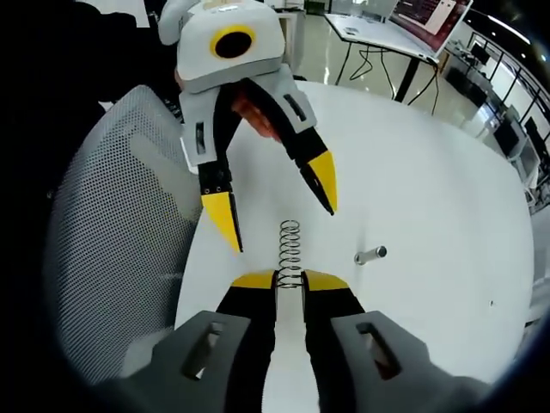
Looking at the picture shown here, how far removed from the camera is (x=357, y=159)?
28.6 cm

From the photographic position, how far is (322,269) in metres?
0.205

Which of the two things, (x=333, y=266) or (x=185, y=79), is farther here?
(x=333, y=266)

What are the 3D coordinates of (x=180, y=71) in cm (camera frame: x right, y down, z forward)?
(-6.2, -7.8, 7.8)

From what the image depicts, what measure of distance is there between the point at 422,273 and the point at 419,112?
43.6 centimetres

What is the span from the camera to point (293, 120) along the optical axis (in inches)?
4.92

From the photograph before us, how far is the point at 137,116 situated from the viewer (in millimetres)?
149

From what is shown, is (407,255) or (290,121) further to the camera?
(407,255)

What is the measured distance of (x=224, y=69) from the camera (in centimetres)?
8.9

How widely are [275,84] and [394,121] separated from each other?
1.177 ft

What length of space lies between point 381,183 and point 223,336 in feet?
0.961

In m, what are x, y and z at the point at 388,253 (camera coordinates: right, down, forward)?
(0.147, 0.073, 0.212)

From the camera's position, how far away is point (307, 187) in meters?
0.259

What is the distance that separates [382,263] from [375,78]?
1391 millimetres

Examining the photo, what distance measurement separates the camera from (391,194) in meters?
0.256

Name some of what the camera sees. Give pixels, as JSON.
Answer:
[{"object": "thin spring", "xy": [290, 243]}]

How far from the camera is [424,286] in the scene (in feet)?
0.605

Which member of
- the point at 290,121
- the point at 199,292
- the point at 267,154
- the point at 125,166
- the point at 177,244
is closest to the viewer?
the point at 290,121
